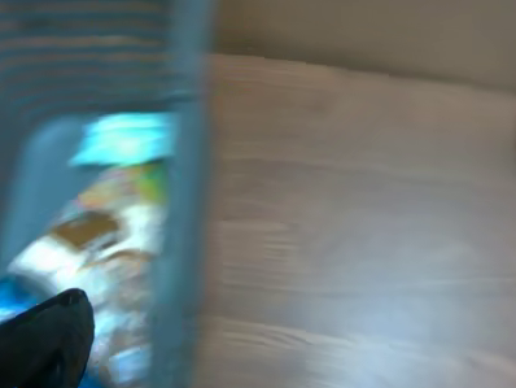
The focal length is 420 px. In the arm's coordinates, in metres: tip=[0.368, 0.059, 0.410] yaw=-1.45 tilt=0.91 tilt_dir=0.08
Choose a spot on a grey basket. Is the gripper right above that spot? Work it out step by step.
Grey basket: at (51, 21)
Going straight down, the gripper lands at: (284, 356)
Gap right in the picture: about -0.243 m
Gap up in the picture: about 0.293 m
Picture right, in the arm's axes = (cos(yaw), sin(yaw)) = (cos(-1.45), sin(-1.45)) = (0.121, -0.993)
Picture up, in the arm's axes = (-sin(yaw), cos(yaw)) = (0.993, 0.121)
Move = gap right * picture right + gap up * picture up = -0.243 * (0.121, -0.993) + 0.293 * (0.993, 0.121) = (0.262, 0.277) m
New position = tip + move = (0.368, 0.059) + (0.262, 0.277) = (0.630, 0.336) m
Distance to move = sqrt(0.262^2 + 0.277^2) = 0.381 m
Lined up (within 0.02 m)? 0.381 >= 0.02, so no
